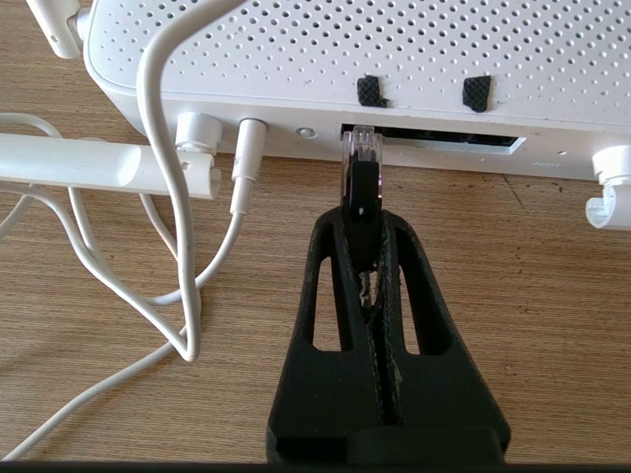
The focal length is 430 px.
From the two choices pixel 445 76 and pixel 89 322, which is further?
pixel 89 322

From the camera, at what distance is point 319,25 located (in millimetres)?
140

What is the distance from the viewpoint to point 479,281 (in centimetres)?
15.6

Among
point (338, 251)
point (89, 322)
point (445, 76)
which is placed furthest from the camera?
point (89, 322)

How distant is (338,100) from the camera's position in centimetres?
13.4

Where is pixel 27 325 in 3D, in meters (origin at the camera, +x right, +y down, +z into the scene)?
(-0.105, 0.033, 0.156)

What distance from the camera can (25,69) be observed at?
0.609 feet

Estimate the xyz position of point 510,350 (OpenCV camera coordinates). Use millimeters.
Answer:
(69, 41, 149)

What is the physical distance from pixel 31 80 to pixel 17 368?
119 millimetres

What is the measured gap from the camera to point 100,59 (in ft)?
0.463

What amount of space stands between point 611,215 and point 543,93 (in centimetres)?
4.5

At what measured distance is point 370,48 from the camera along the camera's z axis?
13.8 cm

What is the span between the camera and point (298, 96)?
0.443 feet

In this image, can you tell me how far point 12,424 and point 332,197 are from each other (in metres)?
0.139

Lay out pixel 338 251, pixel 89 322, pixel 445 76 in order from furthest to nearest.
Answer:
1. pixel 89 322
2. pixel 445 76
3. pixel 338 251

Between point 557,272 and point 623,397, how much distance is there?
0.047m

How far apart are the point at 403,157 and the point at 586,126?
0.060 m

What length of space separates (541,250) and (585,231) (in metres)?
0.019

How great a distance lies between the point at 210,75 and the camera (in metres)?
0.138

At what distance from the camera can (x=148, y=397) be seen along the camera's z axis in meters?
0.148

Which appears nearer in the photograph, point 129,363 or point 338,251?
point 338,251

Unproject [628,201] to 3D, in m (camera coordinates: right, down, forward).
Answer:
(0.100, -0.011, 0.133)

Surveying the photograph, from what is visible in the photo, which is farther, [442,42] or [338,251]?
[442,42]
